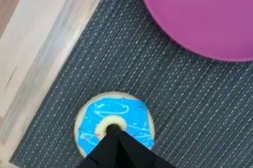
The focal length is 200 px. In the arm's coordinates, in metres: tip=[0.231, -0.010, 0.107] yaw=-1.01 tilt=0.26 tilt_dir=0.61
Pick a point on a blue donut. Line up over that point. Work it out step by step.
Blue donut: pixel (113, 122)
Going straight down, the gripper lands at: (111, 117)
Offset right in the picture ≈ 0.002 m
Offset up in the picture ≈ -0.005 m
Picture right, in the arm's axes = (cos(yaw), sin(yaw)) = (cos(-1.01), sin(-1.01)) = (0.532, -0.847)
Picture up, in the arm's axes = (-sin(yaw), cos(yaw)) = (0.847, 0.532)
Move = offset right · picture right + offset up · picture up = 0.002 · (0.532, -0.847) + (-0.005) · (0.847, 0.532) = (-0.003, -0.004) m
Target = tip + move = (0.231, -0.010) + (-0.003, -0.004) = (0.228, -0.014) m
Distance to move = √((-0.003)² + (-0.004)²) = 0.005 m
Lined up before the move (within 0.02 m)? 0.005 < 0.02, so yes
